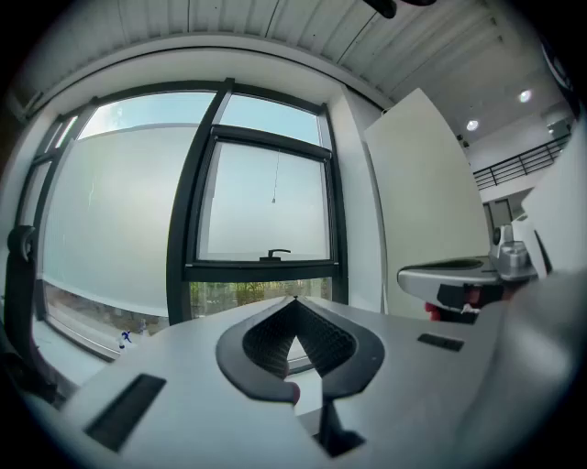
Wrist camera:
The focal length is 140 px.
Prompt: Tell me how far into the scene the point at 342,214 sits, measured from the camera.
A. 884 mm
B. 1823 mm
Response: A.

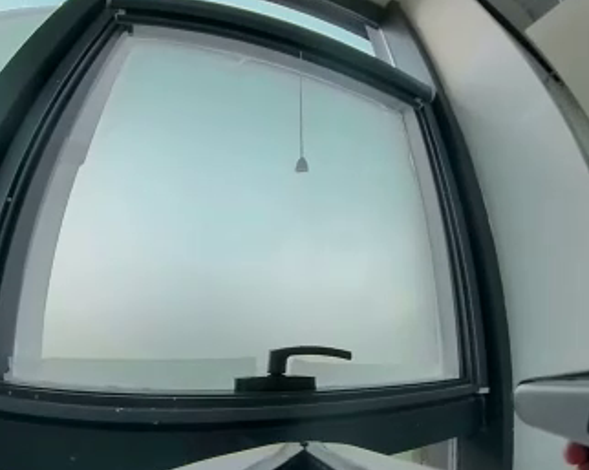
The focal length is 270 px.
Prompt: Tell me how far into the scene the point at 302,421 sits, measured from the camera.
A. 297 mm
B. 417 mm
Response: A.

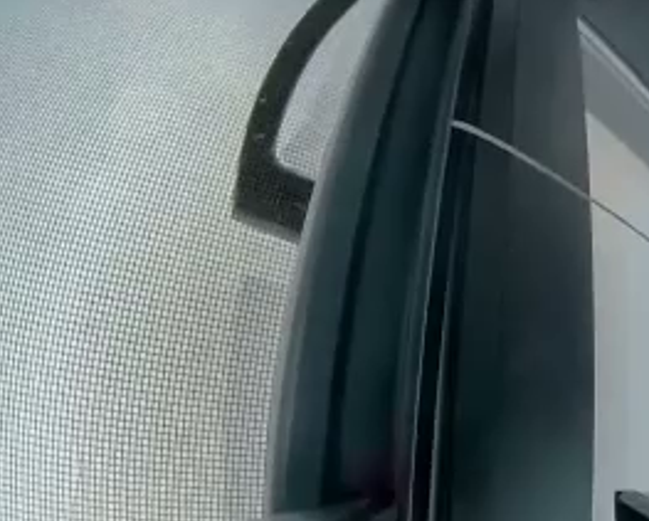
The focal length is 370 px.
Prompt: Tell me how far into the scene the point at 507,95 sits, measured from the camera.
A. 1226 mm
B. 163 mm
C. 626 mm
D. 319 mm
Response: B.

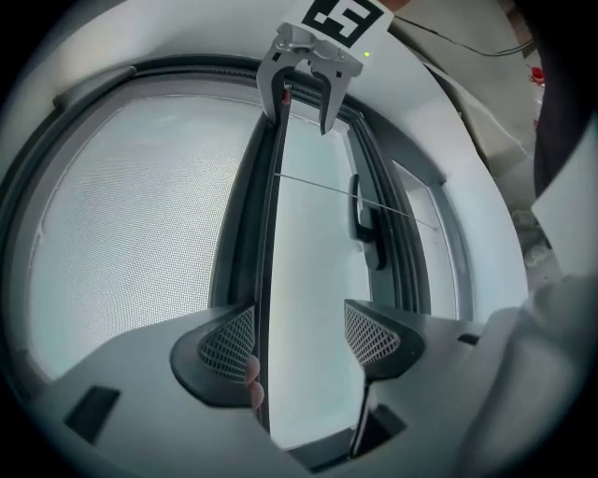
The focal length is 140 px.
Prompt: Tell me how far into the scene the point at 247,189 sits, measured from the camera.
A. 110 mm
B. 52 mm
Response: A.

